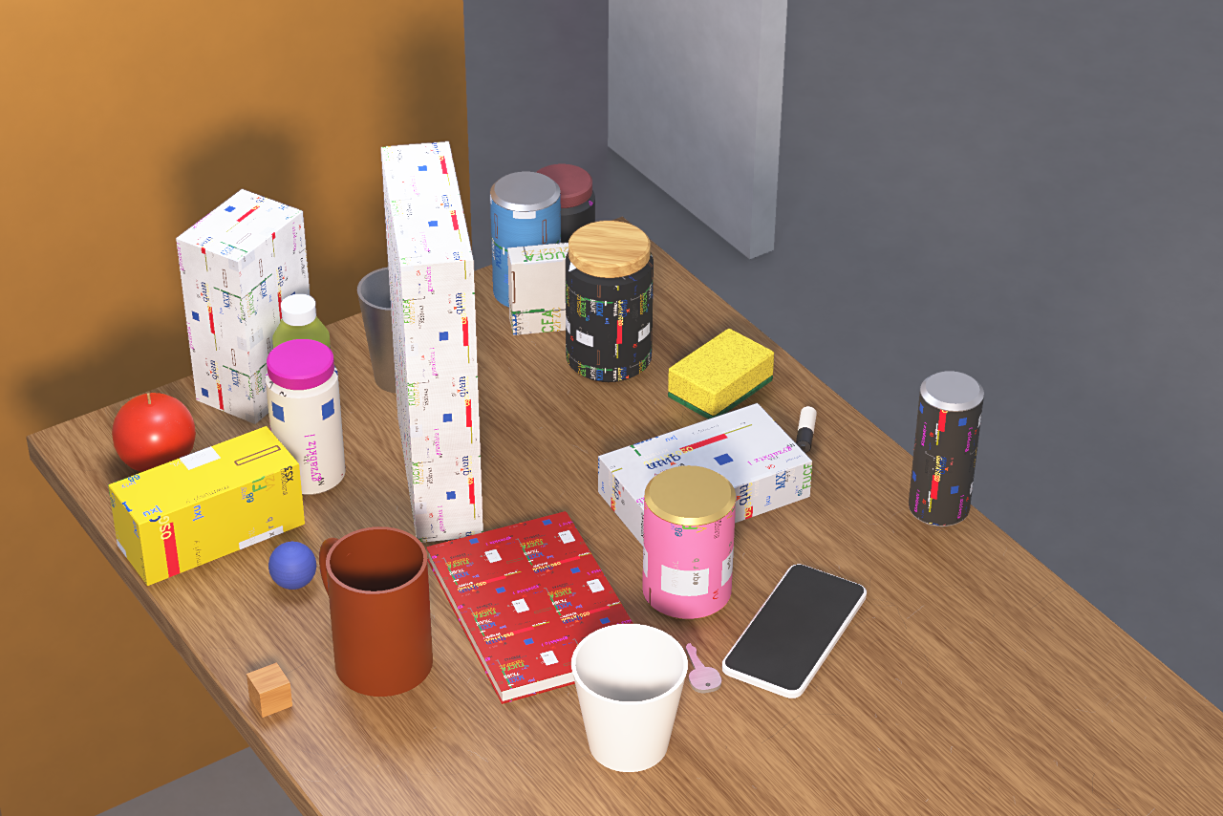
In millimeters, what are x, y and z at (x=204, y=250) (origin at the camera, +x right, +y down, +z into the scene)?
(-352, -136, 2129)

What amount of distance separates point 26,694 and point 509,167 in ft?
5.232

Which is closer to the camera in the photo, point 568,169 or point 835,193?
point 568,169

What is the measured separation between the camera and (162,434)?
2127 mm

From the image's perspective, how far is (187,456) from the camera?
2.080 metres

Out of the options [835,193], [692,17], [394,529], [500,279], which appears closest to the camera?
[394,529]

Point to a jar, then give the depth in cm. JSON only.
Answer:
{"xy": [307, 411], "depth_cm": 208.3}

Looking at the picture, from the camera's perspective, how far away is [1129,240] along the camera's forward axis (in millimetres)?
3985

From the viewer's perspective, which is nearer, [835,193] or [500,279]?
[500,279]

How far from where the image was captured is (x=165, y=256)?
260.7 centimetres

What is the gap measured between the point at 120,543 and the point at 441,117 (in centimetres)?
81.0

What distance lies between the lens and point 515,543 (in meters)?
2.075

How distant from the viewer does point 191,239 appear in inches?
84.20

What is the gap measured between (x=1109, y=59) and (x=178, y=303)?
7.586 feet

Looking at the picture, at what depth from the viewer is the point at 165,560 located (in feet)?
6.718

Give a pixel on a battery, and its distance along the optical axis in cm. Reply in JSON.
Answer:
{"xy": [805, 428], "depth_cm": 220.0}

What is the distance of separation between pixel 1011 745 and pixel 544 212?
27.39 inches

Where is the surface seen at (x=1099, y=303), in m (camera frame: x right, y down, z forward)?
(0.762, -0.164, 3.846)

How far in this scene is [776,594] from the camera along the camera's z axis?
6.679 ft
